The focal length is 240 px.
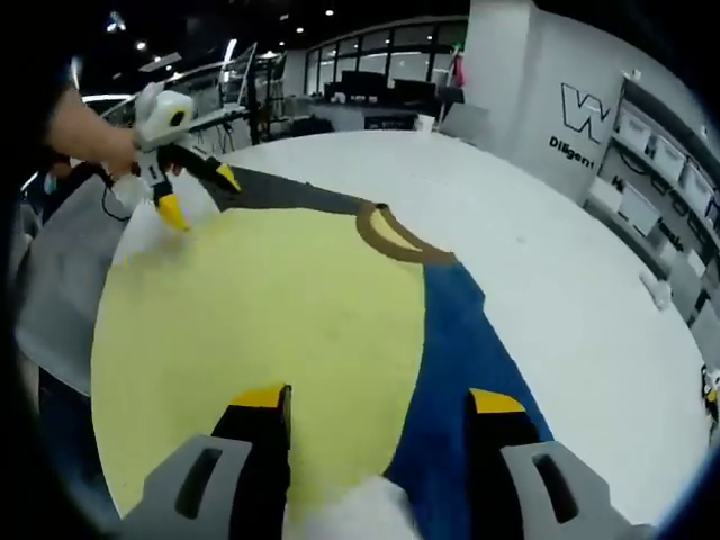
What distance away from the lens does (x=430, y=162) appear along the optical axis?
52.8 centimetres

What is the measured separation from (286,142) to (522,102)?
2.394 metres

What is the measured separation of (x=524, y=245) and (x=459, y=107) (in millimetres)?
2311

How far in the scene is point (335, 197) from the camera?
13.23 inches

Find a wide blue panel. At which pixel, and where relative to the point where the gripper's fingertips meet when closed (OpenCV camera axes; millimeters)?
(461, 371), offset (56, 13, 36)

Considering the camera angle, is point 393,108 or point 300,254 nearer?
point 300,254

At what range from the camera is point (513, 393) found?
152 millimetres

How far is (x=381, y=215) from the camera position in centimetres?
30.6

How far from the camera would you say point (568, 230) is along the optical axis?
39.6 centimetres

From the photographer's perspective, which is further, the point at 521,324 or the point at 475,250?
the point at 475,250

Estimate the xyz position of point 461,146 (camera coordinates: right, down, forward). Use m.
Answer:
(0.343, -0.522, 0.771)

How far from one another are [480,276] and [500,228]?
0.138 m

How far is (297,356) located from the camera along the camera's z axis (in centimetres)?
16.5

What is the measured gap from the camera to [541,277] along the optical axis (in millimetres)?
261

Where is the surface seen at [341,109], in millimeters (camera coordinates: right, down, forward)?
(-325, -1764, 1965)

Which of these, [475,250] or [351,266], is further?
[475,250]

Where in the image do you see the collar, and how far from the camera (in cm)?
[394,239], 27.1 cm

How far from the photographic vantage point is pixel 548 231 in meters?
0.365

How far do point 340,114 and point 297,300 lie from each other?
99.87 inches
